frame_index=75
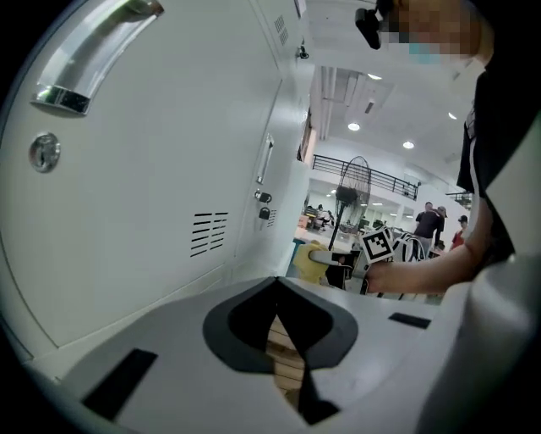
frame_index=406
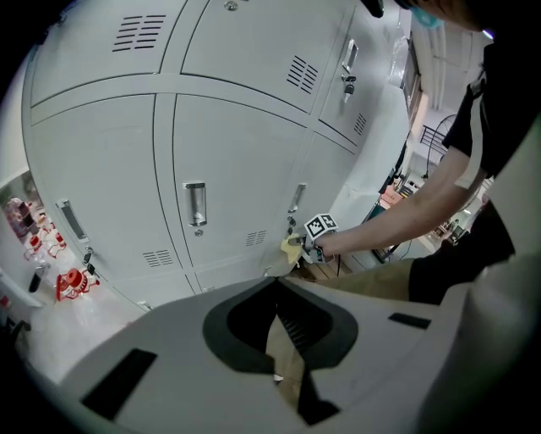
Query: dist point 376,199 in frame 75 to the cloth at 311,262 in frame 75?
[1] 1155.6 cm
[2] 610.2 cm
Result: [2]
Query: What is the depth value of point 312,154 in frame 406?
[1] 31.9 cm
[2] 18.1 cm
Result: [1]
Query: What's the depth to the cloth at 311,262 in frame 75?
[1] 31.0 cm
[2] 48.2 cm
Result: [1]
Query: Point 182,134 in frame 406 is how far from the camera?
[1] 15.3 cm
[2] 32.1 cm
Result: [1]
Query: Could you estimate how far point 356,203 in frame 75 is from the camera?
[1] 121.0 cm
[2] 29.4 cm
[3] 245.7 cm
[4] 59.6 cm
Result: [1]
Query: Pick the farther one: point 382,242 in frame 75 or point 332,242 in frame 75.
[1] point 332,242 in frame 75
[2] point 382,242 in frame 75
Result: [1]
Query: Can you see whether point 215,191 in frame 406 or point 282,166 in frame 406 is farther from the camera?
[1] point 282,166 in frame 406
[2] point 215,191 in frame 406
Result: [1]
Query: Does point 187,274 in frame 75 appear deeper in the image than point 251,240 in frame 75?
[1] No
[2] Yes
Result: [1]
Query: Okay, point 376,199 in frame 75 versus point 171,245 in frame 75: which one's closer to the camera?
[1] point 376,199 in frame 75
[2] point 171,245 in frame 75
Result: [2]
